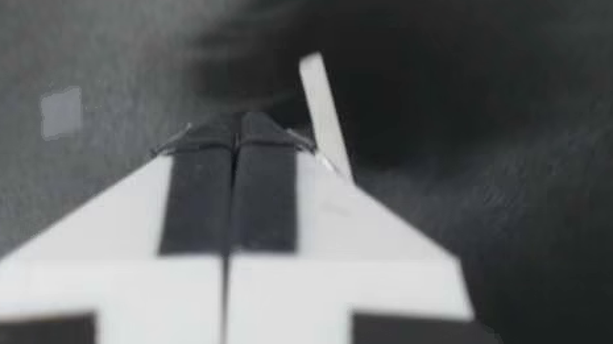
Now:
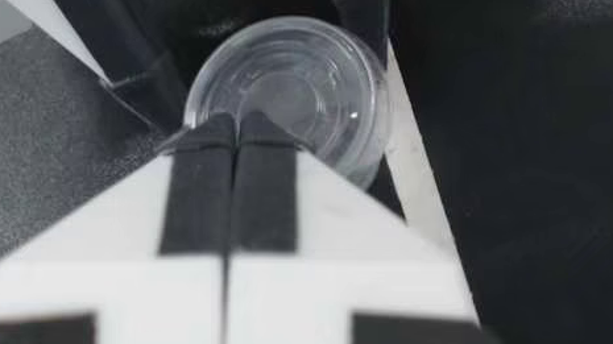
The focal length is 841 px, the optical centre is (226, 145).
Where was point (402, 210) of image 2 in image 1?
hidden
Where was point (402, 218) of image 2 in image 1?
hidden
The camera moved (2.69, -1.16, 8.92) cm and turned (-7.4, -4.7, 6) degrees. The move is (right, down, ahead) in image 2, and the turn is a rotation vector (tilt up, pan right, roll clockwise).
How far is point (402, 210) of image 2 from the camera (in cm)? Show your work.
Same point in image 1: hidden, so can't triangulate
Depth ≈ 19.3 cm
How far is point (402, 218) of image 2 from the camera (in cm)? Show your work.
Same point in image 1: hidden, so can't triangulate
Depth ≈ 19.3 cm
